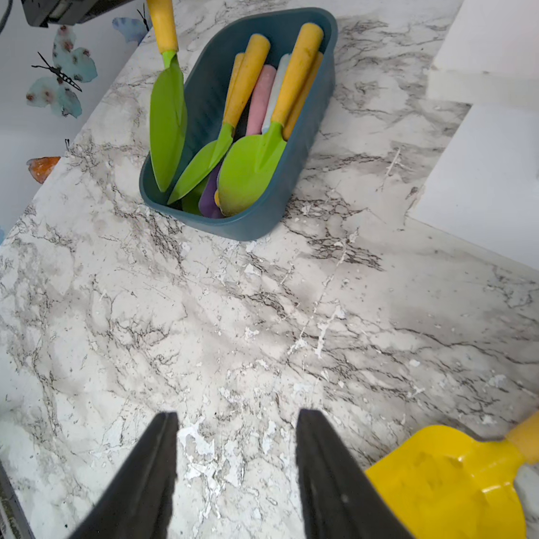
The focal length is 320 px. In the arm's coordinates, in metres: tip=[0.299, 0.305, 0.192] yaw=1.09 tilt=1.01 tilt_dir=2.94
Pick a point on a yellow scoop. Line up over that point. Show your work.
Yellow scoop: at (452, 482)
Going straight down, the gripper lands at: (328, 432)
Offset right in the image ≈ 0.075 m
Offset up in the image ≈ -0.026 m
Image right, in the arm's axes = (cos(yaw), sin(yaw)) = (cos(1.09), sin(1.09)) = (0.462, 0.887)
Image up, in the arm's axes = (-sin(yaw), cos(yaw)) = (-0.887, 0.462)
Move = offset right × image right + offset up × image up = 0.075 × (0.462, 0.887) + (-0.026) × (-0.887, 0.462) = (0.058, 0.055) m
Goal = tip + move = (0.299, 0.305) + (0.058, 0.055) = (0.357, 0.360) m
Distance to move = √(0.058² + 0.055²) = 0.080 m
Lined up before the move (within 0.02 m)? 0.080 ≥ 0.02, so no
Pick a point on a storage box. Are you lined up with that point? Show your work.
Storage box: at (244, 228)
Going straight down, the gripper lands at: (328, 432)
Offset right in the image ≈ -0.045 m
Offset up in the image ≈ 0.151 m
Image right, in the arm's axes = (cos(yaw), sin(yaw)) = (cos(1.09), sin(1.09)) = (0.462, 0.887)
Image up, in the arm's axes = (-sin(yaw), cos(yaw)) = (-0.887, 0.462)
Move = offset right × image right + offset up × image up = -0.045 × (0.462, 0.887) + 0.151 × (-0.887, 0.462) = (-0.155, 0.030) m
Goal = tip + move = (0.299, 0.305) + (-0.155, 0.030) = (0.144, 0.335) m
Distance to move = √((-0.155)² + 0.030²) = 0.158 m
Lined up (within 0.02 m)? 0.158 ≥ 0.02, so no
